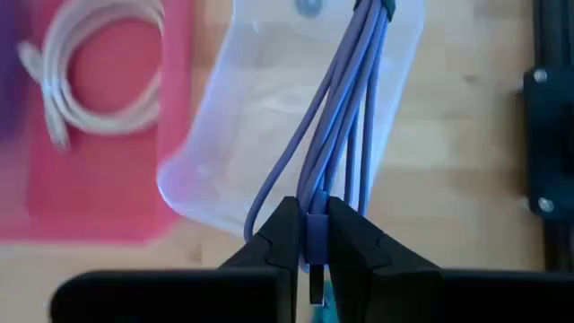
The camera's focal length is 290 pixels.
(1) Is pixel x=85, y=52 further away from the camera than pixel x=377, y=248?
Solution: yes
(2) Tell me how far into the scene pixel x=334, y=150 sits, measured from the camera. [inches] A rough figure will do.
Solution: It's 4 inches away.
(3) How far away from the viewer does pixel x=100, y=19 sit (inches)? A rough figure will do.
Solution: It's about 11 inches away.
